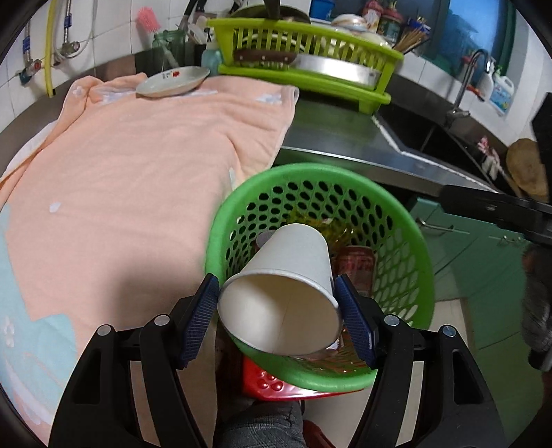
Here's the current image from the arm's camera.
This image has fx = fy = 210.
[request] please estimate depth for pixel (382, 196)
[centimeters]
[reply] 27.7cm
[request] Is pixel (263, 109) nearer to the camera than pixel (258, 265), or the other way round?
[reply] Pixel (258, 265)
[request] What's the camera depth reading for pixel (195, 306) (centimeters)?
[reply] 8.4cm
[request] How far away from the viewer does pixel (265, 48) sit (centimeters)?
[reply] 32.1cm
